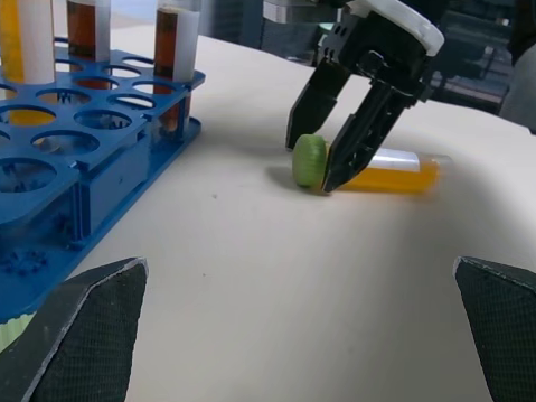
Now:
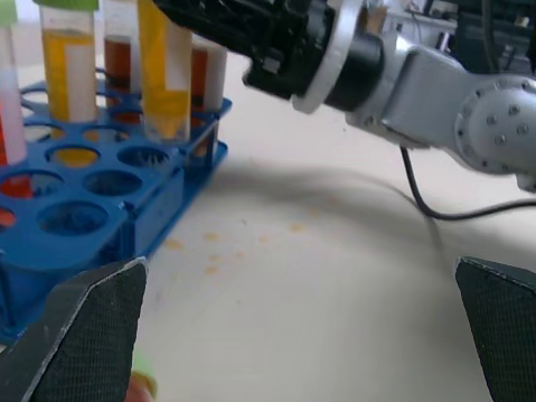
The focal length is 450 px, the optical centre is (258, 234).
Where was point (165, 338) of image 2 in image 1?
hidden
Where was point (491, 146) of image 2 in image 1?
moved
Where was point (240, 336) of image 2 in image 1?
[204, 308]
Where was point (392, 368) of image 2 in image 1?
[370, 342]
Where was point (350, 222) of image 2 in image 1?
[328, 197]
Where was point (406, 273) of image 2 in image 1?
[387, 248]
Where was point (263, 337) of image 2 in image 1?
[230, 310]
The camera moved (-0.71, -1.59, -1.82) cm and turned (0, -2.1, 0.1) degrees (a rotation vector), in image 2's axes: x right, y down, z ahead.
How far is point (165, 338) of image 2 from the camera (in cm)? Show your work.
Same point in image 1: hidden, so can't triangulate
Depth ~ 20.1 cm
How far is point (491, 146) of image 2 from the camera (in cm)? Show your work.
Same point in image 1: it moved, so can't triangulate
Depth ~ 25.6 cm
